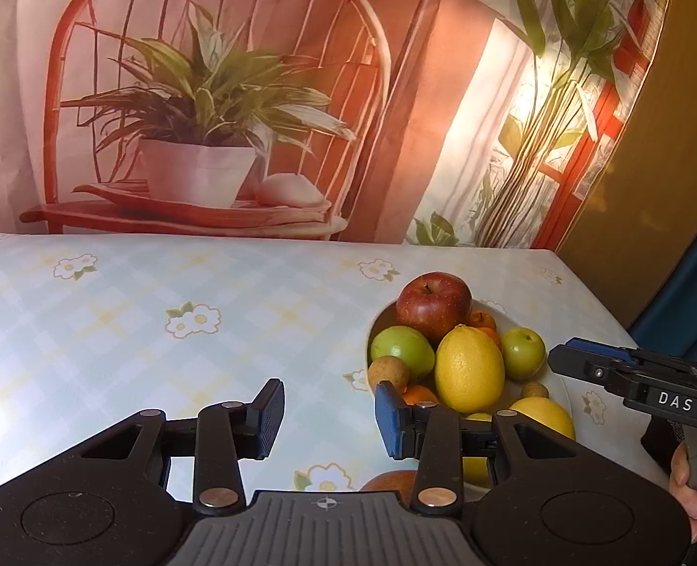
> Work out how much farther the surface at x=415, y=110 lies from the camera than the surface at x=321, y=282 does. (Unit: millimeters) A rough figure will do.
87 mm
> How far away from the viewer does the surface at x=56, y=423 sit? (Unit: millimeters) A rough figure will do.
169 mm
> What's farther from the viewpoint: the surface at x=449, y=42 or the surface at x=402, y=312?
The surface at x=449, y=42
